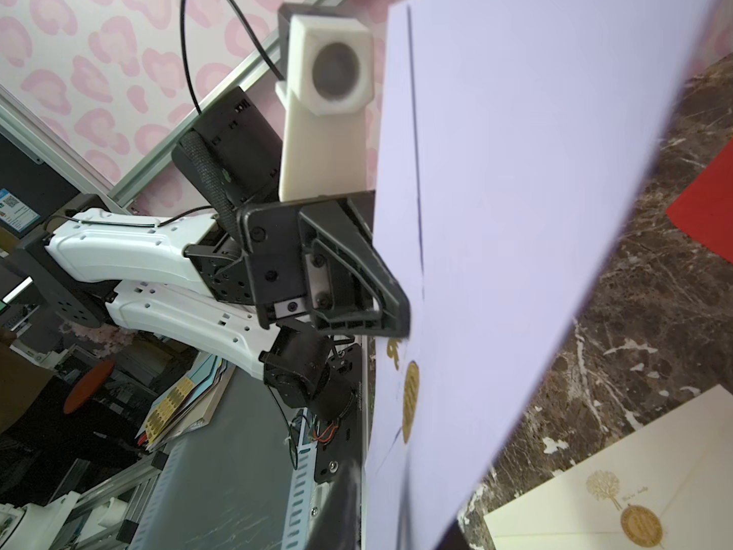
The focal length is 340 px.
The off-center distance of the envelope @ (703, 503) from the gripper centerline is 9.0 inches to the right.
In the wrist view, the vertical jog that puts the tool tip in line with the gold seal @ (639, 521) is 6.8 inches down.
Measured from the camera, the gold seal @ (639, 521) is 9.9 inches away.
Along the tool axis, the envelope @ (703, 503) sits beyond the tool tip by 3.6 inches.
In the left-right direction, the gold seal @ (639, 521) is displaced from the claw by 7.5 inches to the right.
